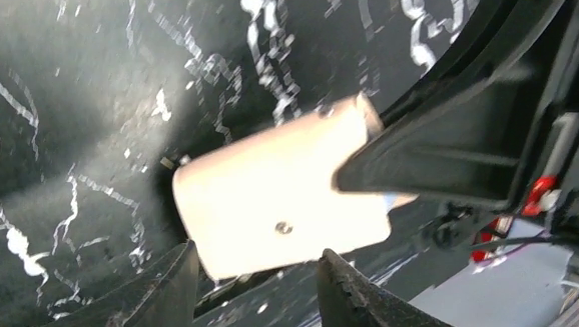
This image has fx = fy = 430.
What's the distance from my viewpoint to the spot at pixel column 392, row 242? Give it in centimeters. I'd estimate 40 cm.
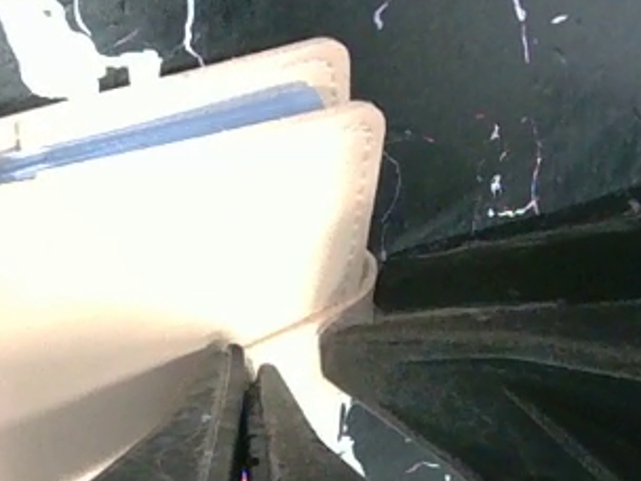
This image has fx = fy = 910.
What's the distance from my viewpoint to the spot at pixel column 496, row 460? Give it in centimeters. I'd estimate 14 cm.
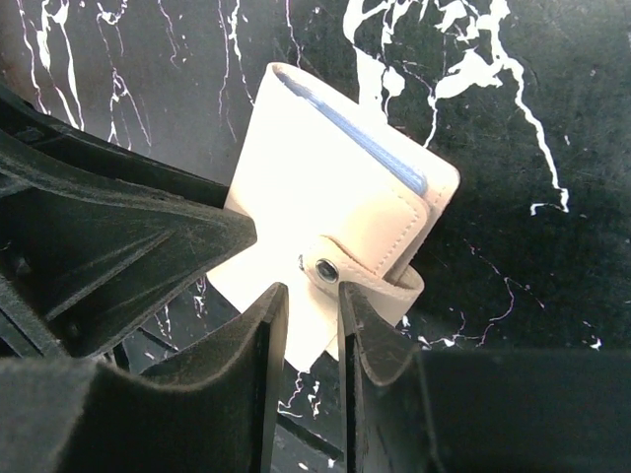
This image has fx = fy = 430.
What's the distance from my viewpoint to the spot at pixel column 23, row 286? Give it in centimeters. I'd estimate 12 cm.
